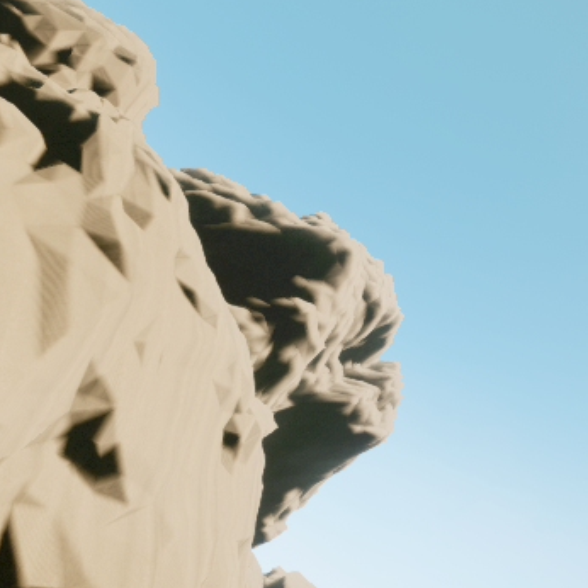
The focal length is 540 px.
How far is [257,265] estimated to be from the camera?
31741 millimetres

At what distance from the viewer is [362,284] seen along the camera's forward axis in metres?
39.9

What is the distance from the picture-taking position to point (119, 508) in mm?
9219

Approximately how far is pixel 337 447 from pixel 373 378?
675 cm

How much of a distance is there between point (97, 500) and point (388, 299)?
36245 millimetres

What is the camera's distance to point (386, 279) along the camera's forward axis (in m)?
43.6

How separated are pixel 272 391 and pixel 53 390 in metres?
25.0

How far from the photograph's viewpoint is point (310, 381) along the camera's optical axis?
37.4 m

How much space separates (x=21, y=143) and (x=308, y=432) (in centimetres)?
3157

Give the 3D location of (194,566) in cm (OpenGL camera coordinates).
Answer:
(-203, -561, -1045)

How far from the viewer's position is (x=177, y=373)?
1147cm

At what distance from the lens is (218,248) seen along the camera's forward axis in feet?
103

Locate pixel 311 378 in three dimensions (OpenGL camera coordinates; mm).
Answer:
(1169, -5939, -37298)

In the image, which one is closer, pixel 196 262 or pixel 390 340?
pixel 196 262

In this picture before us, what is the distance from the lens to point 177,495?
432 inches

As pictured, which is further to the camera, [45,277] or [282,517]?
[282,517]

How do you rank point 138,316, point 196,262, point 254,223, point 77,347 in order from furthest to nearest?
1. point 254,223
2. point 196,262
3. point 138,316
4. point 77,347

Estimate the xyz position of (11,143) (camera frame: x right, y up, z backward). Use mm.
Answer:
(-5565, 2909, -10606)

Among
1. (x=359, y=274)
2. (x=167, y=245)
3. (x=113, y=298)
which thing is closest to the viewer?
(x=113, y=298)

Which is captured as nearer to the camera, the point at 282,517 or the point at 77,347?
the point at 77,347

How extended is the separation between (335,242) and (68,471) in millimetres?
27714

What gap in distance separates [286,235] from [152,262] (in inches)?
905

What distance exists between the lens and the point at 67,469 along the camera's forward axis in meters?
8.45
